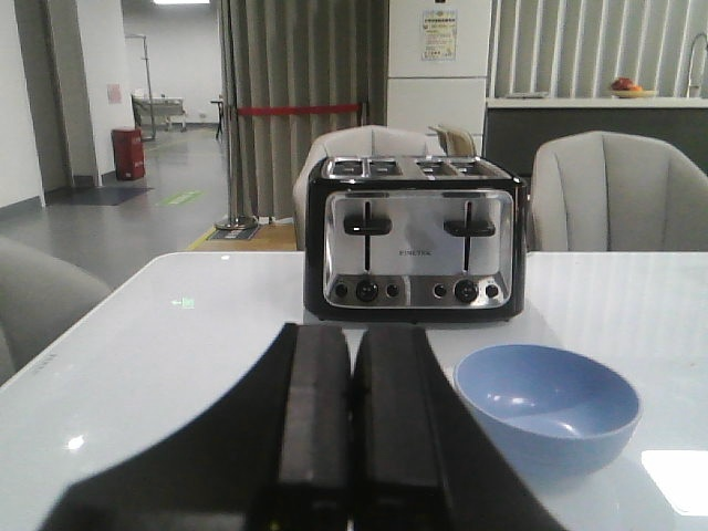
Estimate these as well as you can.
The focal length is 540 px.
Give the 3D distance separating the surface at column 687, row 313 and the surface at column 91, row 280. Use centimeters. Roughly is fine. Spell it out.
seventy-nine centimetres

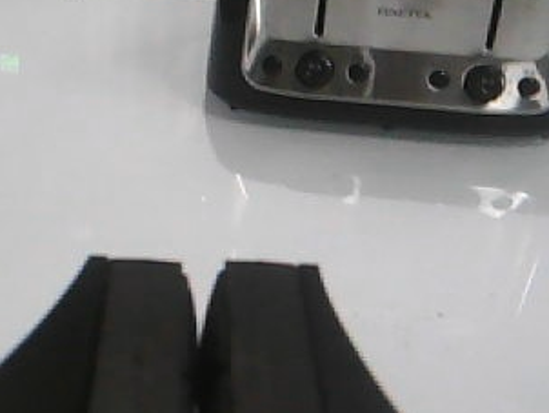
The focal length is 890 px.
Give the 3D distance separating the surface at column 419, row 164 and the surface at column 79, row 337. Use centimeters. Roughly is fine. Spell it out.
fifty-three centimetres

